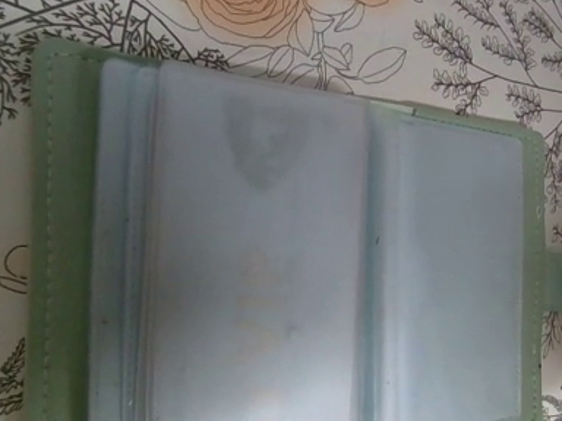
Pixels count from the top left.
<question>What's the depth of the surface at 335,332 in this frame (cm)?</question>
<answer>That's 14.6 cm.</answer>
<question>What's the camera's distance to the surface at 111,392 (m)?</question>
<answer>Looks like 0.126 m.</answer>
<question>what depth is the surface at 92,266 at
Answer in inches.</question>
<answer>5.1 in, roughly.</answer>
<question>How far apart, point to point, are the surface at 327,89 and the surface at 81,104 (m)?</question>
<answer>approx 0.065 m</answer>
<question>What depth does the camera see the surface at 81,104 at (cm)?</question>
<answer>That's 13.2 cm.</answer>
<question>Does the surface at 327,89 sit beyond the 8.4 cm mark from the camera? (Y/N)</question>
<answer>Y</answer>
